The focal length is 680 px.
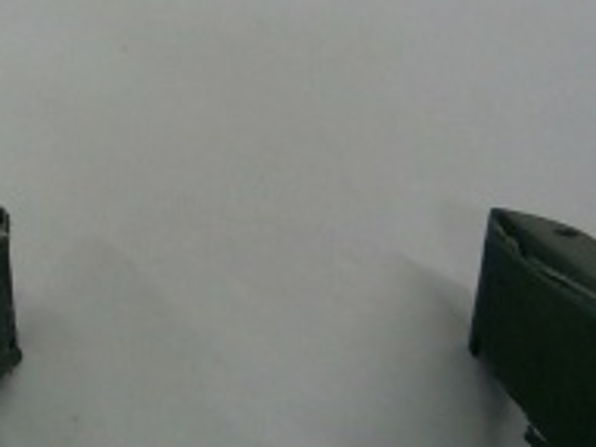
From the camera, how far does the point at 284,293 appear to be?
0.361 ft

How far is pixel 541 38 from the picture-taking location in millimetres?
146

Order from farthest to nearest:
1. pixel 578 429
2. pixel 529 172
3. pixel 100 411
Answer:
1. pixel 529 172
2. pixel 100 411
3. pixel 578 429

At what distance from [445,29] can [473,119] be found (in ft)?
0.076

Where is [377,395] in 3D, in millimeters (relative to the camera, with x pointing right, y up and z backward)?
(11, -26, -105)

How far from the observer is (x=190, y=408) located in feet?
0.323

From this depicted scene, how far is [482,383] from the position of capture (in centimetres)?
10.9

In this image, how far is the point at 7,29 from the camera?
0.422 feet

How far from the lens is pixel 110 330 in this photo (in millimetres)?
102

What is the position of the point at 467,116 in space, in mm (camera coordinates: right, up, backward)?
(31, 20, -133)

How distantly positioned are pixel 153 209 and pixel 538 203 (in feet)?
0.220

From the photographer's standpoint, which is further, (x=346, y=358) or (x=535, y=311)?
(x=346, y=358)

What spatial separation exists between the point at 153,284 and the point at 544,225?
0.187 feet

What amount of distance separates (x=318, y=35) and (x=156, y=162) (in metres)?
0.045

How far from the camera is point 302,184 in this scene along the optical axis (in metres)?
0.121

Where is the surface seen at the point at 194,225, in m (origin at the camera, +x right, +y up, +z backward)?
(-0.018, 0.000, -0.113)

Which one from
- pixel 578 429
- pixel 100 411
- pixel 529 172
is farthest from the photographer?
pixel 529 172

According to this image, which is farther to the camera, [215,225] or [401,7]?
[401,7]

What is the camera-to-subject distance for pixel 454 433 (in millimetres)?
105

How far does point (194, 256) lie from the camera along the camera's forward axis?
110 millimetres

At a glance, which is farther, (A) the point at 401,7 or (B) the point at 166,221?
(A) the point at 401,7
